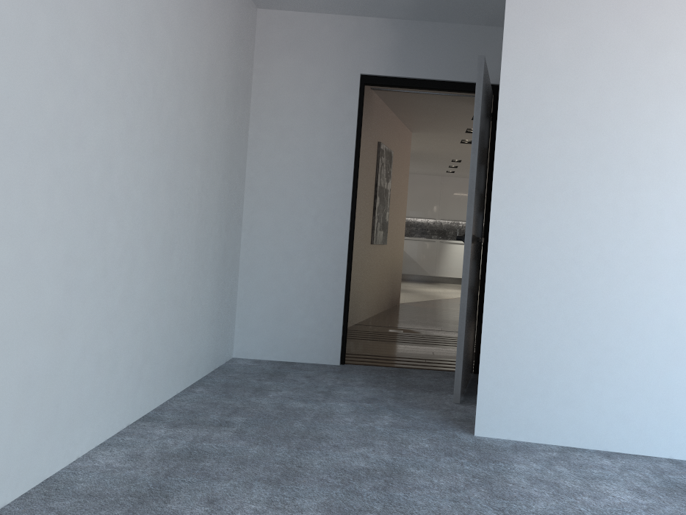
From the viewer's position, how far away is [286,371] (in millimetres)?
4400

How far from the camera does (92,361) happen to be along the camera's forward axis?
106 inches

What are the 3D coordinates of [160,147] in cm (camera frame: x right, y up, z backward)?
(-86, 52, -318)

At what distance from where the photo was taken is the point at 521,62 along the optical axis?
304 cm

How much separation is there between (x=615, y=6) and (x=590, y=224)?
1037mm

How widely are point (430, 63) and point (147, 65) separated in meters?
2.24

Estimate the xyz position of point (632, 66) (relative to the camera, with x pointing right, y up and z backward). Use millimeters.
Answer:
(1364, 901, -2901)

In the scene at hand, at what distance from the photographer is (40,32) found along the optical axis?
2.16 m

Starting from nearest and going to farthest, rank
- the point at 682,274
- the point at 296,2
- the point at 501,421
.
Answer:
the point at 682,274, the point at 501,421, the point at 296,2

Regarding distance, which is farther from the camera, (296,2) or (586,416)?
(296,2)

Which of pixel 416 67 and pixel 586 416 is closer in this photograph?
pixel 586 416

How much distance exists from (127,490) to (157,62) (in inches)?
72.5

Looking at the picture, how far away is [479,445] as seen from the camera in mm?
2976

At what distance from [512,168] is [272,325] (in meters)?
2.32

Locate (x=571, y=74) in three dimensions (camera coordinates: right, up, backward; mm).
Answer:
(1089, 875, -2977)

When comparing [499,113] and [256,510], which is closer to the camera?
[256,510]

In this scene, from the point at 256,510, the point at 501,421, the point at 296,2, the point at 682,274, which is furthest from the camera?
the point at 296,2

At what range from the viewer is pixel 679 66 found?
9.34ft

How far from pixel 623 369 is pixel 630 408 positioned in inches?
7.3

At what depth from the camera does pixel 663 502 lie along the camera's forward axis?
2360 mm

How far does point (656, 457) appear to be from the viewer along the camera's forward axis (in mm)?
2897

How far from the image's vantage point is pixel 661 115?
287 centimetres

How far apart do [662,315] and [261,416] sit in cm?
201
